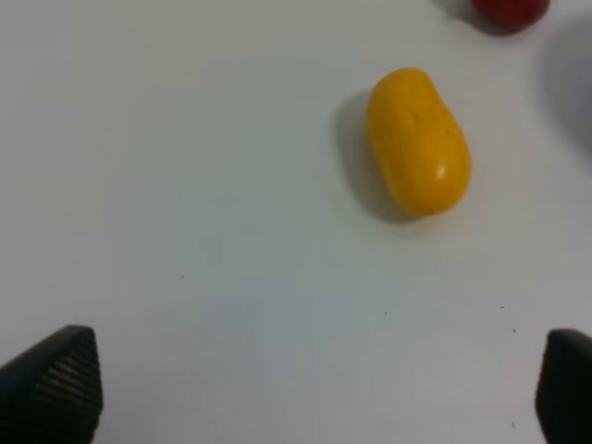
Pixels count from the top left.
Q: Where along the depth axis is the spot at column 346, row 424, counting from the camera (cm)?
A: 32.7
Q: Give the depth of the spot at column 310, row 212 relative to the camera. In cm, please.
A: 39.6
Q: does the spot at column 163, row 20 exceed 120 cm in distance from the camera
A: Nope.
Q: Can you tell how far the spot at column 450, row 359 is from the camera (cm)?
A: 34.8
